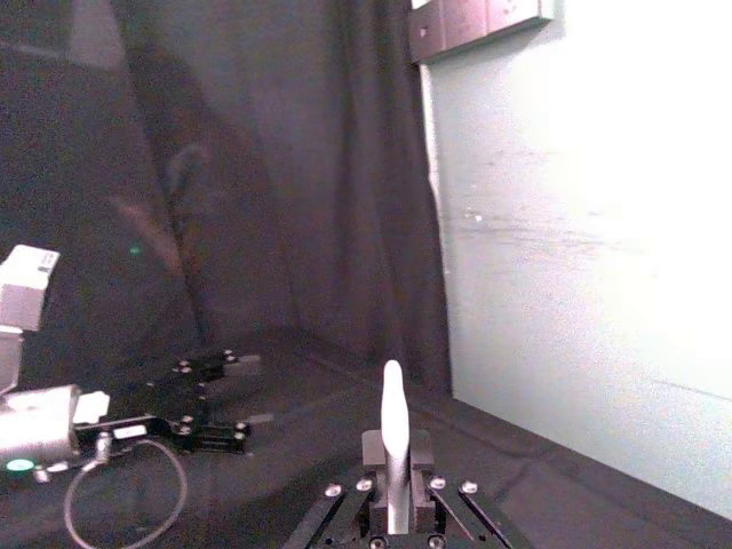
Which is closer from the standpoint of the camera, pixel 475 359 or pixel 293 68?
pixel 293 68

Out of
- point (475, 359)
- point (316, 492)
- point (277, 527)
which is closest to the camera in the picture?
point (277, 527)

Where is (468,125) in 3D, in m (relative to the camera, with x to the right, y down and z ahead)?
(0.189, -0.274, 0.822)

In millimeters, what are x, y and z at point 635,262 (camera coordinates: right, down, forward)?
(389, -18, 644)

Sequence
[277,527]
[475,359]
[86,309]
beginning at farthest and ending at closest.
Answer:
1. [475,359]
2. [86,309]
3. [277,527]

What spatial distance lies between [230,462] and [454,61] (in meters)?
0.742

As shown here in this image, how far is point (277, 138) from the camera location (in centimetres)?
82.7

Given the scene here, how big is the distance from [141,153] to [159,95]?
100 millimetres

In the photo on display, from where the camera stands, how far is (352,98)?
0.844 metres

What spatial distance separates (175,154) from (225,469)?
53.2 centimetres

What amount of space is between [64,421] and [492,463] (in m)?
0.373

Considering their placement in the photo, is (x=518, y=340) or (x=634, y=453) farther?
(x=518, y=340)

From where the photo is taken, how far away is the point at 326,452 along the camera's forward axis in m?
0.485

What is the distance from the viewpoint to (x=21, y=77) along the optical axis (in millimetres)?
646

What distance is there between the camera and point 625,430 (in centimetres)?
71.3

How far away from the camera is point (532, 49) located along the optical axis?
2.273ft

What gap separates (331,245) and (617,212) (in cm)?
50.3

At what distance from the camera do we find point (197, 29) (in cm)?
73.6

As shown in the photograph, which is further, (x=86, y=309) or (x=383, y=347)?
(x=383, y=347)

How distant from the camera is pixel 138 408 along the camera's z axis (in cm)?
36.9

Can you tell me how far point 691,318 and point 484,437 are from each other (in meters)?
0.358

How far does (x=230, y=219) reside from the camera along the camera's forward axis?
32.65 inches

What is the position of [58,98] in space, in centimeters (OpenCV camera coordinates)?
(-45.9, -26.5, 66.9)
